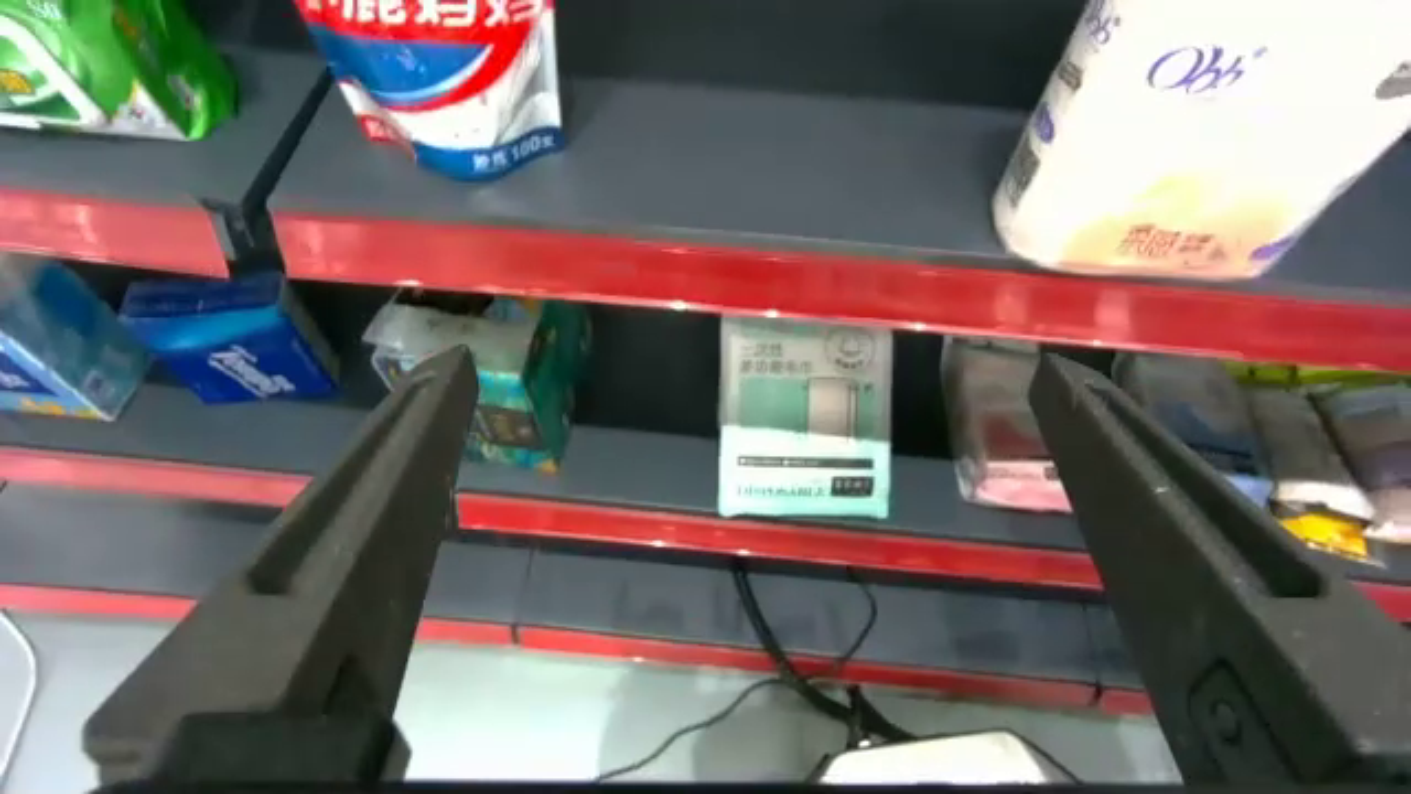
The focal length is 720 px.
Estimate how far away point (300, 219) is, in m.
0.427
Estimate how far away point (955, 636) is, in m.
1.084
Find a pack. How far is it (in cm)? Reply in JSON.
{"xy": [444, 65], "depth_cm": 37.7}
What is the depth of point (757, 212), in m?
0.408
